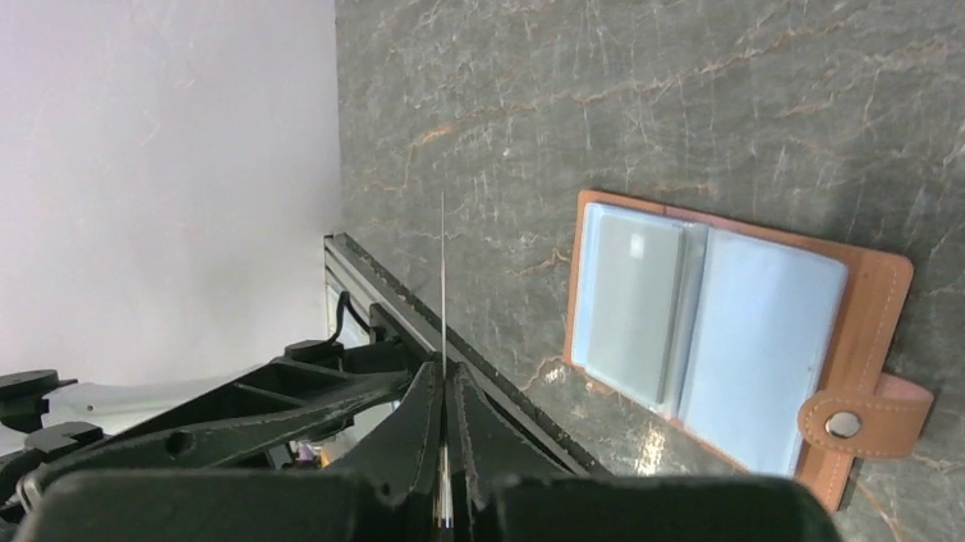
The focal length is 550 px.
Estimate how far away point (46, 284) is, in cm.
65.8
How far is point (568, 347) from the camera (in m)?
0.331
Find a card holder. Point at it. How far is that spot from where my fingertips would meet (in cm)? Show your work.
Where the fingertips would meet: at (446, 372), depth ≈ 14.9 cm
Card holder: at (846, 414), depth ≈ 17.1 cm
Forward = object depth - fingertip depth = 17.1 - 14.9 = 2.2 cm
Right of the fingertips ≈ 12.5 cm
Down from the fingertips ≈ 1.6 cm
Total distance = √(forward² + right² + down²) = √(2.2² + 12.5² + 1.6²) = 12.8 cm
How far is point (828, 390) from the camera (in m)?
0.179
